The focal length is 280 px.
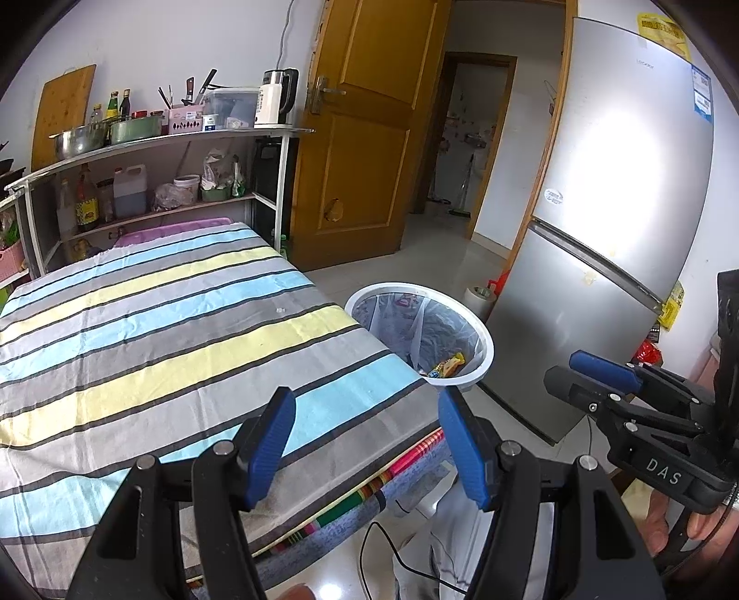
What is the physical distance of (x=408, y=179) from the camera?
154.9cm

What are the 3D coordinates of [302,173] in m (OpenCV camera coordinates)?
(-0.274, -0.630, 1.117)

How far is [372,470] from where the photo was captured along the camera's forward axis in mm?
187

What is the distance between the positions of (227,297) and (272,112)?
810 millimetres

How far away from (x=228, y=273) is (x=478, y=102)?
12.073 ft

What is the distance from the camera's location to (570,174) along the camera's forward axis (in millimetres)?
540

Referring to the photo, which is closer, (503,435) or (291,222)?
(503,435)

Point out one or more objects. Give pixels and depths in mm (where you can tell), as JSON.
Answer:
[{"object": "white round trash bin", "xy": [481, 333], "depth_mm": 448}, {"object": "silver fridge", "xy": [614, 231]}, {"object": "striped table", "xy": [162, 333], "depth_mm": 260}]

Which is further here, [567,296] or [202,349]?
[567,296]

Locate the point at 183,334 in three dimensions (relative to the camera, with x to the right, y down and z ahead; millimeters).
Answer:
(-200, 19, 266)

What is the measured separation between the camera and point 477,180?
3326 mm

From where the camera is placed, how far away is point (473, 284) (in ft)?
5.665

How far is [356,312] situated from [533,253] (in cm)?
57.4

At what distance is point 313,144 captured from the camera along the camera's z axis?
3.469 feet

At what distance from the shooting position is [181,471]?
0.205ft

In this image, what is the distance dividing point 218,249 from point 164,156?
1007 mm

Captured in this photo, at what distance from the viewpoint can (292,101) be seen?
722mm

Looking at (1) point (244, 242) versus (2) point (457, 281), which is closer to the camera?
(1) point (244, 242)
